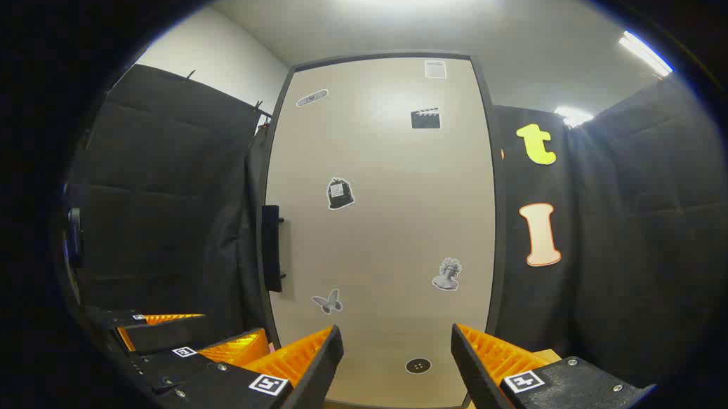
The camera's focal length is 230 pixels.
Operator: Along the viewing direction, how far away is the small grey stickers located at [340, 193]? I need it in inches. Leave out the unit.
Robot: 13.1
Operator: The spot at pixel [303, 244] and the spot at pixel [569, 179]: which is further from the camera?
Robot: spot at pixel [569, 179]
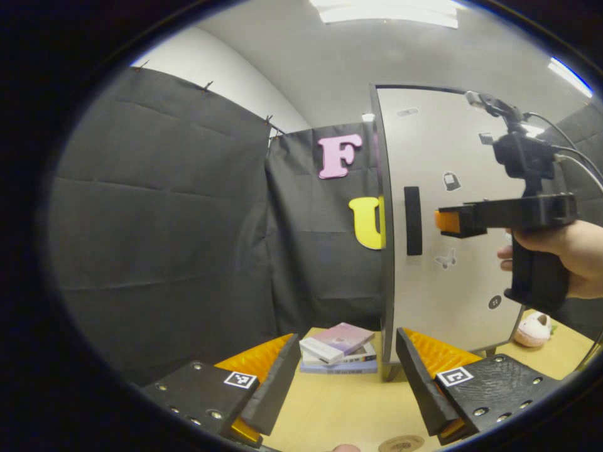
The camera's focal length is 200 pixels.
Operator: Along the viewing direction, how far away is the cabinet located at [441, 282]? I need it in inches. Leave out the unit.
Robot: 13.5
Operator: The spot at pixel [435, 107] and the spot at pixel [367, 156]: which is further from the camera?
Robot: spot at pixel [367, 156]
